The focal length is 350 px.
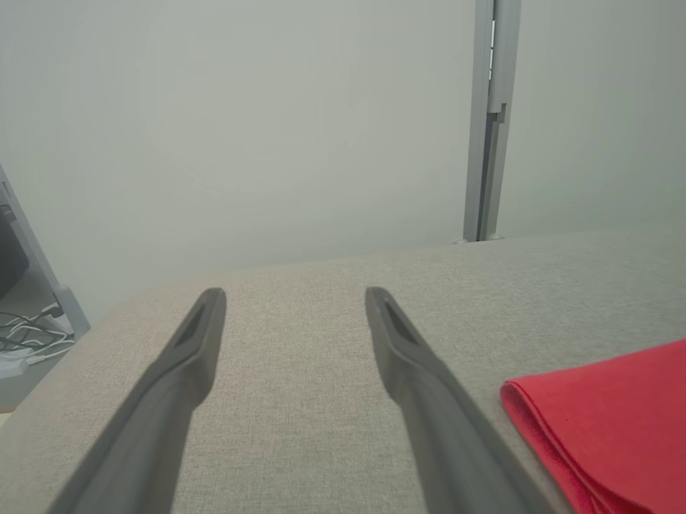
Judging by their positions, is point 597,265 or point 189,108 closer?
point 597,265

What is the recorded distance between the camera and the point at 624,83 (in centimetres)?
64.2

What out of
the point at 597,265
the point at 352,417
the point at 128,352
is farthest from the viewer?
the point at 597,265

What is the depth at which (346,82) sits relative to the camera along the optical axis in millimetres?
602

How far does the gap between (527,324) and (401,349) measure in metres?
0.26

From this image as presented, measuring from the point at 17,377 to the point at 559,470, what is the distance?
4.110 feet

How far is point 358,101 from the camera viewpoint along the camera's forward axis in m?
0.62

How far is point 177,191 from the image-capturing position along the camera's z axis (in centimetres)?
66.1

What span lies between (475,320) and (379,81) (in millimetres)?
468

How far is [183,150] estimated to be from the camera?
0.63 metres

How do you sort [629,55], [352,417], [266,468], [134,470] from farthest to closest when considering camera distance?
[629,55], [352,417], [266,468], [134,470]

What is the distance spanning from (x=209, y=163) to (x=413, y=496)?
0.62 meters

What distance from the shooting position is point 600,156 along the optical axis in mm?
700

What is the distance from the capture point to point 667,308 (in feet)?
1.00

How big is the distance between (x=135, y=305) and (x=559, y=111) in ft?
2.52

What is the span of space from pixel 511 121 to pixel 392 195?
0.25m

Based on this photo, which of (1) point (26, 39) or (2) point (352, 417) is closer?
(2) point (352, 417)

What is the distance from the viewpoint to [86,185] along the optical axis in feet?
2.08

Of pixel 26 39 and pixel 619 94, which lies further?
pixel 619 94

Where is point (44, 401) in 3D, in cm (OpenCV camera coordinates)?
(-26.7, 13.2, 28.1)

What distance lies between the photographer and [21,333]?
1016 mm

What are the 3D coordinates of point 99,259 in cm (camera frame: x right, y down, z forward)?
(-54.2, 0.7, 71.9)

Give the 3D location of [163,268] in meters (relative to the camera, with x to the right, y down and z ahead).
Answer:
(-0.399, 0.027, 0.742)
